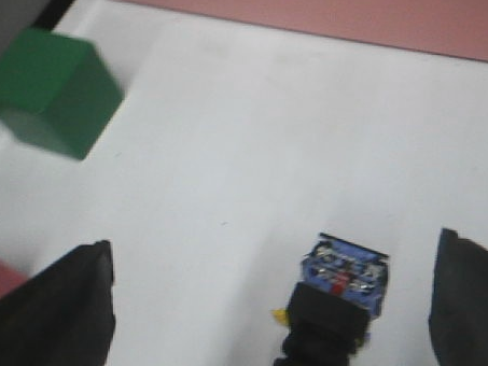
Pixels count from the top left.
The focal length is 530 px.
**Question:** Approach-axis distance from fingertips to the green cube, please.
**Answer:** It's 16.6 cm.

**Question:** Estimate the left/right move needed to align the gripper with the green cube.
**Answer:** My estimate is 10.6 cm left.

